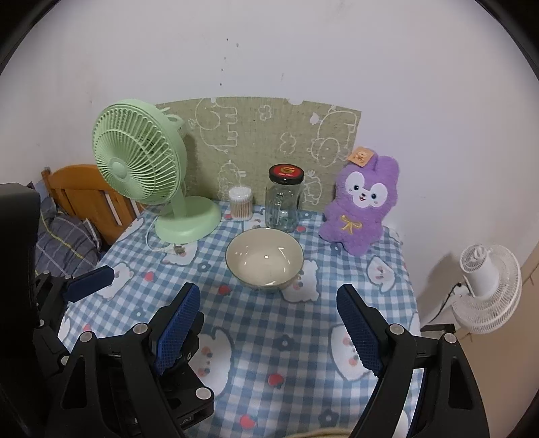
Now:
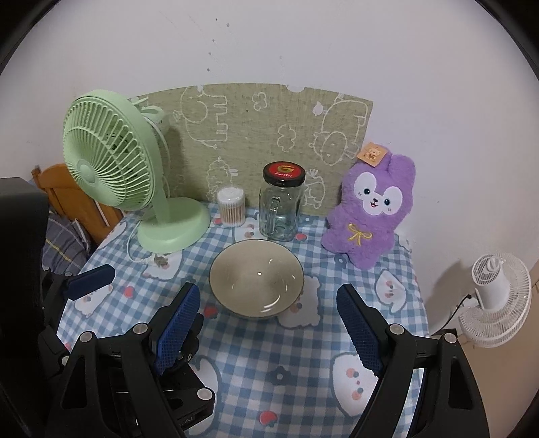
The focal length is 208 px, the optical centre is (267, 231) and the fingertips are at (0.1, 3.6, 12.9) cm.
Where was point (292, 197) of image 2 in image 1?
[293, 194]
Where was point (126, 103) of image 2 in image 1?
[159, 113]
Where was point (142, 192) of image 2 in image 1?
[168, 187]
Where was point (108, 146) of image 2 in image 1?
[143, 147]
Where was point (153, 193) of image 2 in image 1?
[177, 188]
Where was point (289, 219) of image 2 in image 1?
[291, 214]
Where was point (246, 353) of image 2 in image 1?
[256, 323]
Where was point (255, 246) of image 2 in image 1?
[262, 234]
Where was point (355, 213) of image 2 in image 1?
[346, 206]
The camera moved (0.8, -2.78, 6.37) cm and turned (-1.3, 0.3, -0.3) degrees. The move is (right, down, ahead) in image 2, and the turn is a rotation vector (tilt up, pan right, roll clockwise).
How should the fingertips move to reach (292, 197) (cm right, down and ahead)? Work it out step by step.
Match in image 1: (293, 194)
Lens distortion: small
Corrected for the turn = (293, 194) rotated by (1.3, -0.3, 0.3) degrees = (292, 189)
Disparity in y = 189 − 197 = -8 px, too small to triangulate
Depth ≈ 33.7 cm
Right of the camera = (x − centre x) × depth / focal length = (292 − 267) × 33.7 / 208 = 4.1 cm
Down from the camera = (y − centre y) × depth / focal length = (197 − 231) × 33.7 / 208 = -5.5 cm
Offset = (right, down, depth) − fingertips = (4.1, -5.5, 33.7) − (0.1, 3.6, 12.9) = (4.0, -9.1, 20.8) cm
Would closing now pinch that exact spot? no
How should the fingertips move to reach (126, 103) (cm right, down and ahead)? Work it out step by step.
Match in image 1: (159, 113)
Lens distortion: too large to triangulate
Depth ≈ 16.8 cm
Right of the camera ≈ -16.7 cm
Down from the camera ≈ -15.2 cm
Offset = (right, down, depth) − fingertips = (-16.7, -15.2, 16.8) − (0.1, 3.6, 12.9) = (-16.8, -18.8, 3.9) cm
Would closing now pinch that exact spot? no
